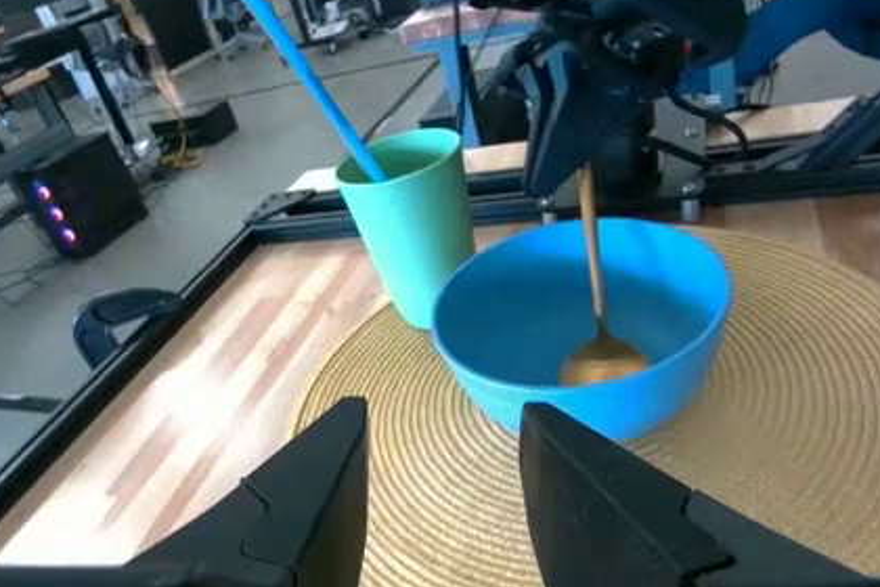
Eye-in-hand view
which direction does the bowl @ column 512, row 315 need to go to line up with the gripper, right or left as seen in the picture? Left
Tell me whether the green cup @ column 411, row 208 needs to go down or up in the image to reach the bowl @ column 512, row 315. Down
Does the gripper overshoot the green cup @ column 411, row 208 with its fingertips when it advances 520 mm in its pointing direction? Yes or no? Yes
